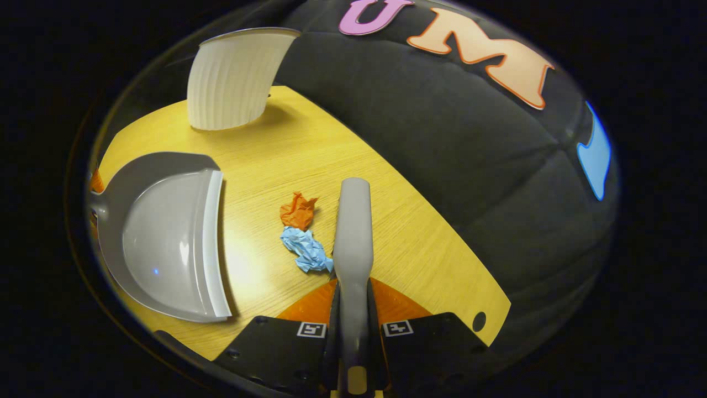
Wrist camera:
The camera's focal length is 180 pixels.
- camera-to-surface at (365, 175) distance: 30.2 centimetres
- the surface at (388, 247) observed depth: 21.9 centimetres
- the surface at (436, 299) / the surface at (388, 247) distance: 10.9 centimetres
- depth reading for the surface at (390, 243): 22.5 centimetres
